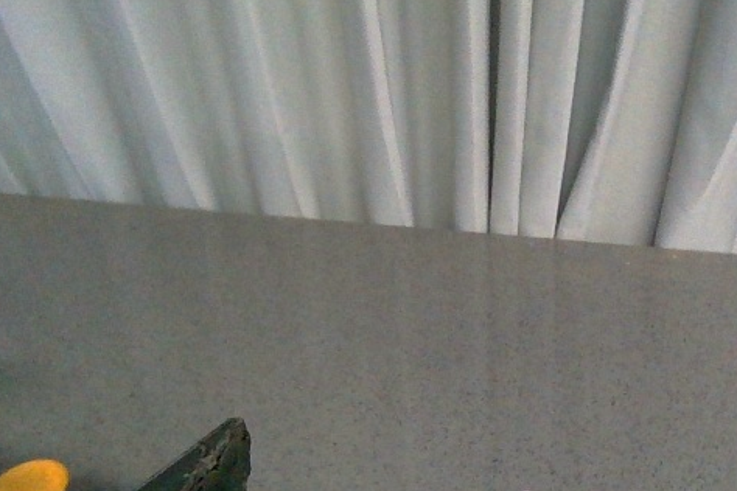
Q1. how much do we translate the arm in the plane at right angles to the fingers to target the yellow button at (31, 487)
Answer in m.
A1. 0.215 to the left, 0.159 down

Q2. Teleop check — nudging the hand 0.06 meters forward, would it still be short of the yellow button at (31, 487)? Yes or no?
A2. yes

